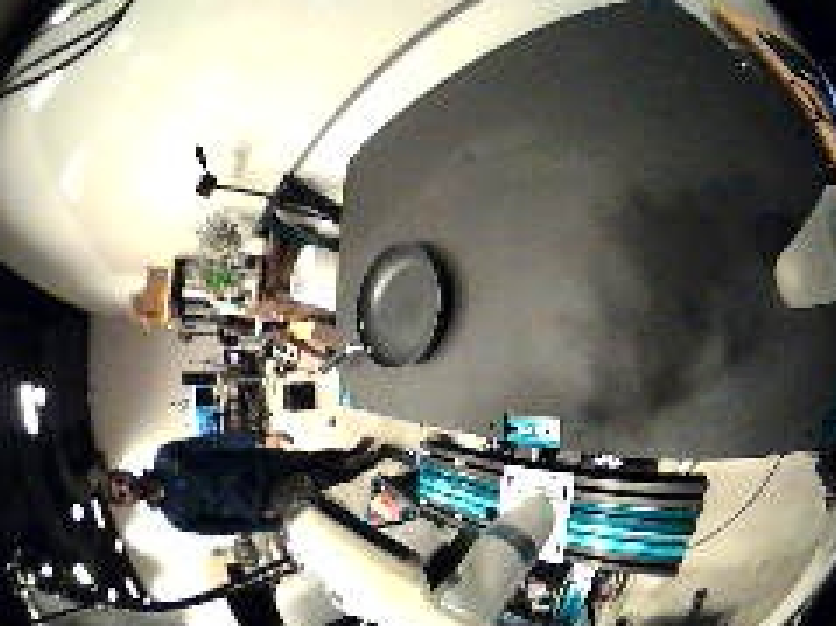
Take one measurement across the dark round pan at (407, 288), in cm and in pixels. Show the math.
True size ≈ 25.5 cm
Edges: (404, 246), (404, 361)
Apparent size = 361 - 246 = 115 px
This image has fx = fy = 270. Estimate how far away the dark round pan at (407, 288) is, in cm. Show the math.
Distance from the camera = focal length * true size / apparent size = 270 * 25.5 / 115 = 59.9 cm
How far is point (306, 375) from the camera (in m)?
3.167
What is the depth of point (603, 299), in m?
0.315
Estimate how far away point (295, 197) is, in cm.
107.1
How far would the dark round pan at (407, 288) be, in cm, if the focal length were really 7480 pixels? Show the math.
Distance from the camera = focal length * true size / apparent size = 7480 * 25.5 / 115 = 1658.6 cm
